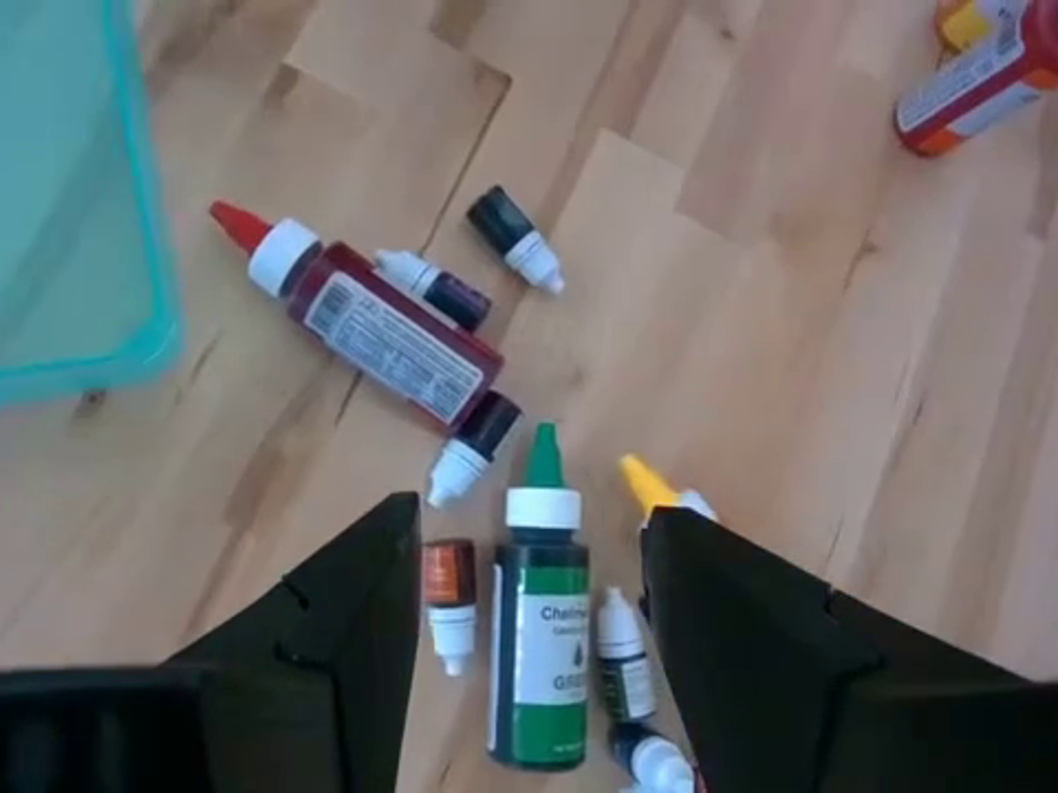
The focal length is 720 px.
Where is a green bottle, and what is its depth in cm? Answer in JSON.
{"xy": [541, 657], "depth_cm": 24.3}
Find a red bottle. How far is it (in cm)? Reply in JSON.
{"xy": [437, 366], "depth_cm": 25.1}
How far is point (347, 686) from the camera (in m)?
0.06
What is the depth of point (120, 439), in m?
0.26
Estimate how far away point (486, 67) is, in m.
0.31
